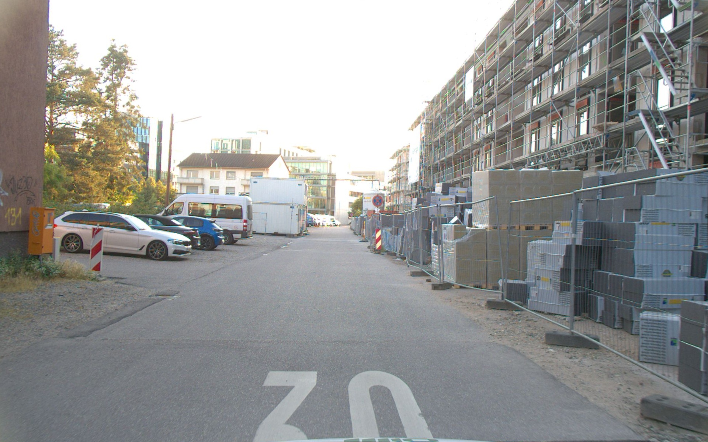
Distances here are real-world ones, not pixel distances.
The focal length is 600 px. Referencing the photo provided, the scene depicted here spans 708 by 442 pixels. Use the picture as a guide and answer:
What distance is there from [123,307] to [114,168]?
49.8 metres

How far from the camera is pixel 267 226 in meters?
56.3

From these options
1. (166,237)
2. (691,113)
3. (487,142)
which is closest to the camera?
(691,113)

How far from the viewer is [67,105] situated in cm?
5366

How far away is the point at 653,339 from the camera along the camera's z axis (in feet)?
23.1

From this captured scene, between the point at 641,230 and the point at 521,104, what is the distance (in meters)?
27.3

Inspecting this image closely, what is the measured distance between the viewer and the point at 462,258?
14.8m

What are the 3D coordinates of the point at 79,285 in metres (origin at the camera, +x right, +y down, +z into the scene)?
(-5.83, 1.35, 12.40)

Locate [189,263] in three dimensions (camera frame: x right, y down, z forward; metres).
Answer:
(-5.70, 1.48, 19.95)

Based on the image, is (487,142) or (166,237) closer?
(166,237)

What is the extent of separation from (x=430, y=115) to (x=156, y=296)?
46.9m

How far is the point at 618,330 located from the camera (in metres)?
9.03

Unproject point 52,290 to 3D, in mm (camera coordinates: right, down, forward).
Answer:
(-5707, 1299, 11043)

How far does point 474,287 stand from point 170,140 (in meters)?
28.3

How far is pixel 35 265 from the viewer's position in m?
12.4

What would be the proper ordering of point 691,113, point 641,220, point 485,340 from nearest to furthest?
point 485,340, point 641,220, point 691,113

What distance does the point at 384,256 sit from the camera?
26931 millimetres

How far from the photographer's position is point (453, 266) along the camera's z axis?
1499 centimetres

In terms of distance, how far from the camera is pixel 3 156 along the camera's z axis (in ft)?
38.6

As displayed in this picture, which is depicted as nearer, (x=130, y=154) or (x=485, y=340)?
(x=485, y=340)

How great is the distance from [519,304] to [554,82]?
19797 millimetres

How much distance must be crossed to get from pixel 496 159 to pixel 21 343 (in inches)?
1341

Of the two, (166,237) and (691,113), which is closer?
(691,113)
